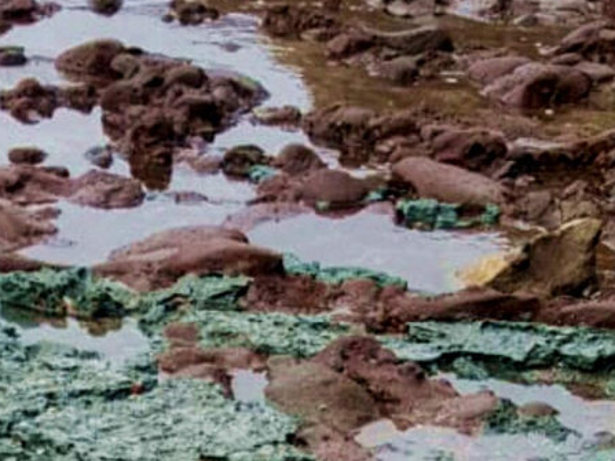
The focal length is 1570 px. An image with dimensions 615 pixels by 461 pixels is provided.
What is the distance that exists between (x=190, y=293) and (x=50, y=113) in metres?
4.70

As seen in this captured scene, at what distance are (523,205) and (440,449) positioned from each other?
4042 millimetres

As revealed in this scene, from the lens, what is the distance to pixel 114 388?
7813mm

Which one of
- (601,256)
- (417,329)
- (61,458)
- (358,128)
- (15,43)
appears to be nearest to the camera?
(61,458)

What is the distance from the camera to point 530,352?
849 cm

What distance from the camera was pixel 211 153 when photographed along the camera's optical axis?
12316 millimetres

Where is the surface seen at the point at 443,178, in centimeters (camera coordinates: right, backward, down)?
(97, -1149, -37)

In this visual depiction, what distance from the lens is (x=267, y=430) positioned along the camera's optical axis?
7.43 meters

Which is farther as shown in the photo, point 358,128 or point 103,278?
point 358,128

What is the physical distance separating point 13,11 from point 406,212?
7432 millimetres

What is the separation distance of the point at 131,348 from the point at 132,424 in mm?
1199

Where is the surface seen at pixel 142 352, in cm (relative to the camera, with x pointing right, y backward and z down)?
(-89, -843, 66)

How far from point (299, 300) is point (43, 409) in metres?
2.23

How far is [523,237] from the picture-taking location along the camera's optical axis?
10796 mm

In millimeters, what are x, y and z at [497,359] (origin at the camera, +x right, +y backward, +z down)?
(1007, -8461, 690)

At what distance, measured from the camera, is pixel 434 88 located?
14411 millimetres

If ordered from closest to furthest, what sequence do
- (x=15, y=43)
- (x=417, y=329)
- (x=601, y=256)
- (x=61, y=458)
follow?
(x=61, y=458), (x=417, y=329), (x=601, y=256), (x=15, y=43)

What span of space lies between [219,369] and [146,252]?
5.97ft

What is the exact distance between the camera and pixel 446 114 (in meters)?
13.5

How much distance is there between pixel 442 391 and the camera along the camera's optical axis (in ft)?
26.5

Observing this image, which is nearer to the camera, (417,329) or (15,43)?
(417,329)

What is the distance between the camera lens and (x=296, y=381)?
7929 millimetres

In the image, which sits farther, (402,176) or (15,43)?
(15,43)
